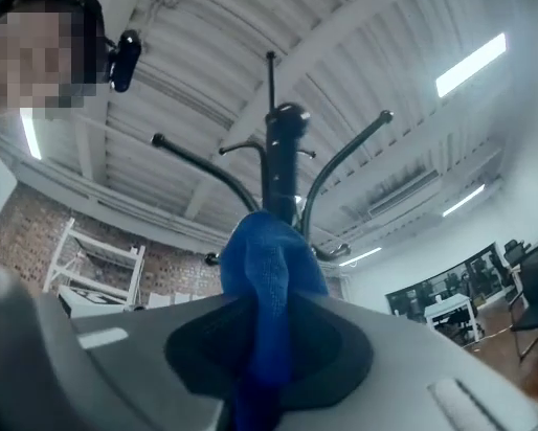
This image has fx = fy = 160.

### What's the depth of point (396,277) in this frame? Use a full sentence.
From the viewpoint of this photo, point (396,277) is 3.42 metres away.

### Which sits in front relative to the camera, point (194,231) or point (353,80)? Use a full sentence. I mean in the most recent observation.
Depth-wise, of point (194,231) and point (353,80), the nearer is point (353,80).

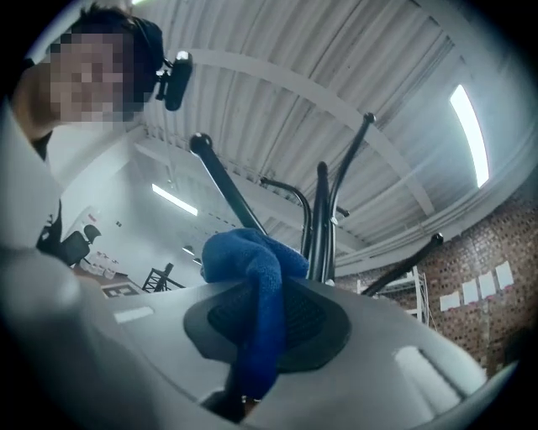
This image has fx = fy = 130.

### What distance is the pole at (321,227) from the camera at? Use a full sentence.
The distance from the camera to the pole at (321,227) is 0.18 metres.

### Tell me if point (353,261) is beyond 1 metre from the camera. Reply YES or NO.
YES

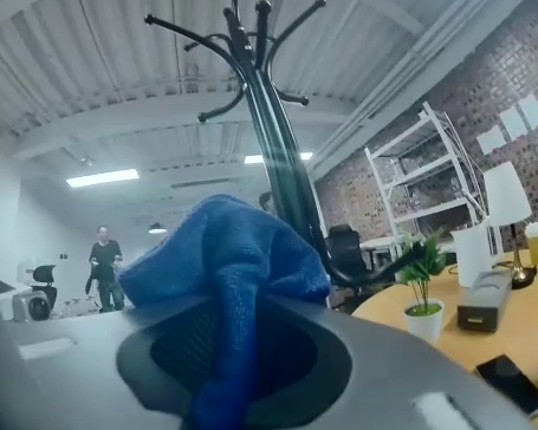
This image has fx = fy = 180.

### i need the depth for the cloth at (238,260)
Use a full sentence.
In this image, the depth of the cloth at (238,260) is roughly 0.10 metres.

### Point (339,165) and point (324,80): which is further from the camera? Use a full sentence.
Of the two, point (339,165) and point (324,80), the farther is point (339,165).

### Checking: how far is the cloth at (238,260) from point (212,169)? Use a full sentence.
The segment joining the cloth at (238,260) and point (212,169) has a length of 3.92 metres.

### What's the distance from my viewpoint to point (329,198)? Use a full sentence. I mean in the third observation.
Seen from the camera, point (329,198) lies at a depth of 4.13 metres.

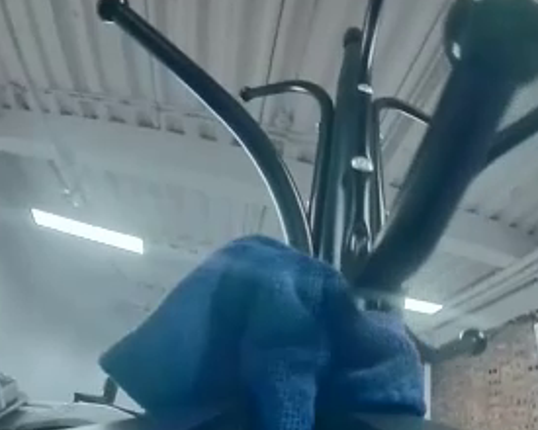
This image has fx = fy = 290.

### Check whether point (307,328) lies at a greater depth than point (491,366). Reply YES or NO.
NO

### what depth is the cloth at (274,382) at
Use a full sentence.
From where the picture was taken, the cloth at (274,382) is about 0.08 metres away.

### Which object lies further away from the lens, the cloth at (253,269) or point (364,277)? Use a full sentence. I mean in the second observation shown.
As for the cloth at (253,269) and point (364,277), the farther away is point (364,277).

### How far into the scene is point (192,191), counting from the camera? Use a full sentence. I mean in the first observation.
Point (192,191) sits 2.30 metres from the camera.

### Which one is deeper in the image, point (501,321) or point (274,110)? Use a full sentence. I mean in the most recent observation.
Seen from the camera, of point (274,110) and point (501,321) the further one is point (501,321).

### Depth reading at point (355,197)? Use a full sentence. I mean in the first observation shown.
Along the camera's viewing axis, point (355,197) is 2.11 metres out.

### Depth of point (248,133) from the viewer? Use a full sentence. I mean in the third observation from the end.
The z-distance from the camera to point (248,133) is 1.47 metres.

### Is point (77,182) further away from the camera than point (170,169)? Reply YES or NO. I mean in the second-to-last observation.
NO

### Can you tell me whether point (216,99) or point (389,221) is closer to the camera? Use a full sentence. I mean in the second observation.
In the depth comparison of point (216,99) and point (389,221), the closer one is point (216,99).

